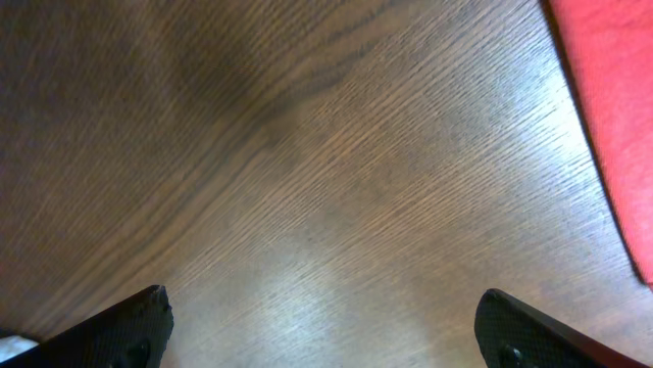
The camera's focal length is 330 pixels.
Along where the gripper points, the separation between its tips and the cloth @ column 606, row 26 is 6.6cm.
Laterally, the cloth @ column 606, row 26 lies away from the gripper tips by 10.7cm right.
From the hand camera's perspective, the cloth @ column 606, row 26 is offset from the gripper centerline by 7.3cm up.
